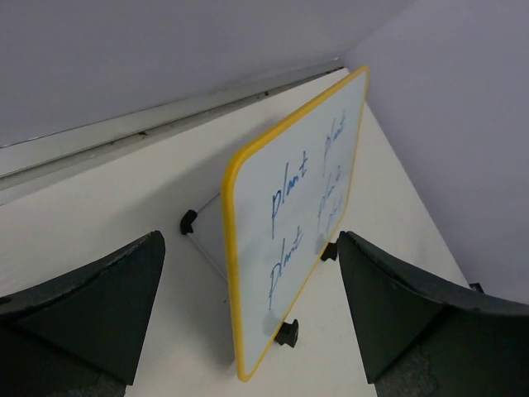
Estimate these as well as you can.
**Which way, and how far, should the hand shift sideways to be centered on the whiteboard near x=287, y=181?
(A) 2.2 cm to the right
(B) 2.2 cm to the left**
A

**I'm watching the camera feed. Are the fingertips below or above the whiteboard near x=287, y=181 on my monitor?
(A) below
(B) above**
A

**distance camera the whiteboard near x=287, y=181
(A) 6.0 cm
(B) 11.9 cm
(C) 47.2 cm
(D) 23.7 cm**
D

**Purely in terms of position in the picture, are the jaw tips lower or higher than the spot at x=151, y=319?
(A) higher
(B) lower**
A

